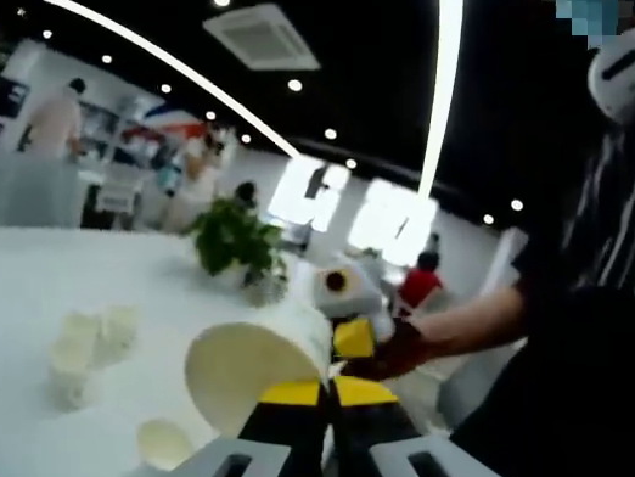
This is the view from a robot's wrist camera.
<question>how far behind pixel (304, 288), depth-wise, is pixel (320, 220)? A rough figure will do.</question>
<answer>about 4.4 metres</answer>
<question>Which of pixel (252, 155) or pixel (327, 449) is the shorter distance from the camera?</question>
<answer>pixel (327, 449)</answer>
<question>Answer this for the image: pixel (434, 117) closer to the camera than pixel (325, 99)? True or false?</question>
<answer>true</answer>
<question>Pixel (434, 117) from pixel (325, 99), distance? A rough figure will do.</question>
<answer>about 2.0 metres</answer>
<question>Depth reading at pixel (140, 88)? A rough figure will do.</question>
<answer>about 3.6 metres</answer>
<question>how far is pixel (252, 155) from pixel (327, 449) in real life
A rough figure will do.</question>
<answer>about 6.7 metres</answer>
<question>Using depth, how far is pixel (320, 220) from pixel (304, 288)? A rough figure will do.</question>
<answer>about 4.5 metres</answer>
